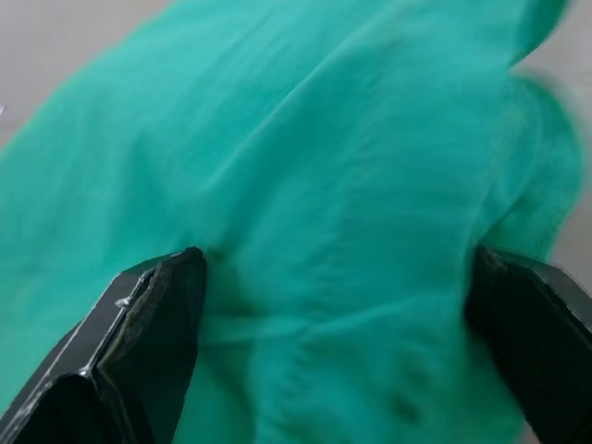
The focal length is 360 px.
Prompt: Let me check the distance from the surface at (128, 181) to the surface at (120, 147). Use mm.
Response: ~12 mm.

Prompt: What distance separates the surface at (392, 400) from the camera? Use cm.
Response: ~7.6 cm.

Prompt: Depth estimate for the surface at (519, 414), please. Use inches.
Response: ~3.2 in.

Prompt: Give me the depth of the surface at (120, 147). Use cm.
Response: ~11.5 cm.

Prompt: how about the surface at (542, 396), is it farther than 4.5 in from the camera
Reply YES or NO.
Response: NO.

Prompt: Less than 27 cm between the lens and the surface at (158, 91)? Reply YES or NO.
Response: YES.

